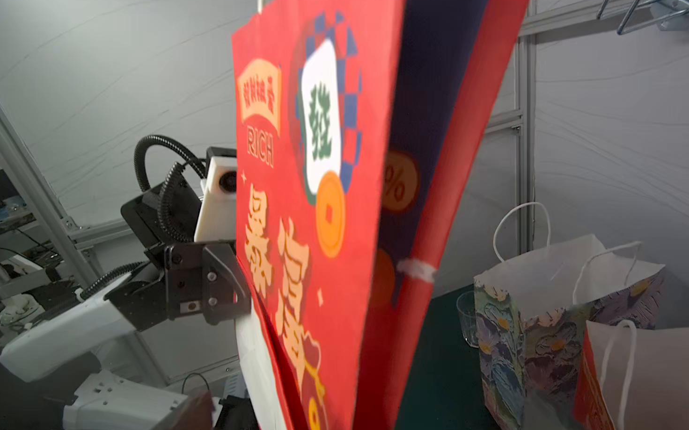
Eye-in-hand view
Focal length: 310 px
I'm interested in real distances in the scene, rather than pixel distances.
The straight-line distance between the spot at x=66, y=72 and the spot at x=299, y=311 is 711 mm.
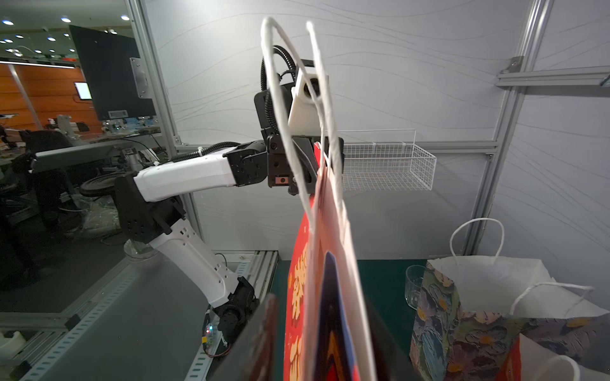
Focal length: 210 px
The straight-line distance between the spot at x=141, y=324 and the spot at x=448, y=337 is 734 mm.
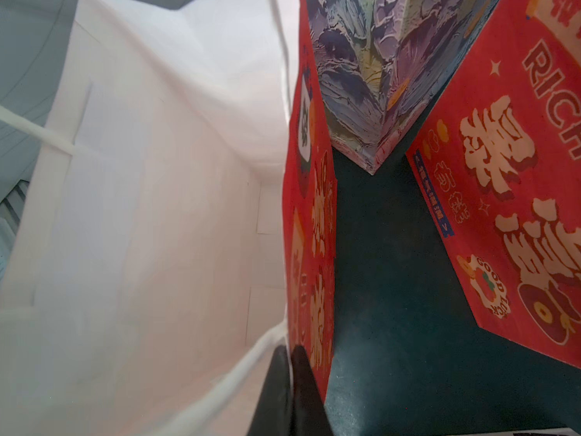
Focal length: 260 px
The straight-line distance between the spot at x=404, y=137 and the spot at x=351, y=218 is 122 mm.
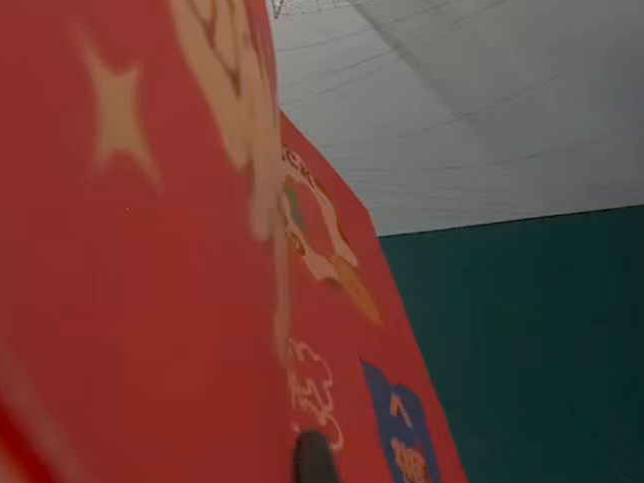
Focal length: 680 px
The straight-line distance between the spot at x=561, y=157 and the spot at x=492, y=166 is 73 mm.
